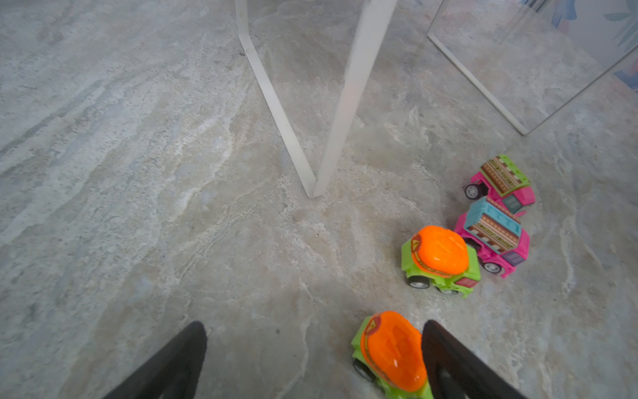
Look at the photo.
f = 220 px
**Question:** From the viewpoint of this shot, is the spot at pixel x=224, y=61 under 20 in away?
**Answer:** Yes.

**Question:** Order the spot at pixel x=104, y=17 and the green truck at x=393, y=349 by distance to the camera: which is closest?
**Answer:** green truck at x=393, y=349

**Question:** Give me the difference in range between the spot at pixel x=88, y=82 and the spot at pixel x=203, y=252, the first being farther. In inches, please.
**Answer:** 1.7

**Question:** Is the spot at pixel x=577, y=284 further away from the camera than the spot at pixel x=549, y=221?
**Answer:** No.

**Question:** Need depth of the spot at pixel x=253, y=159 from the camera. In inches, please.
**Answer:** 7.0

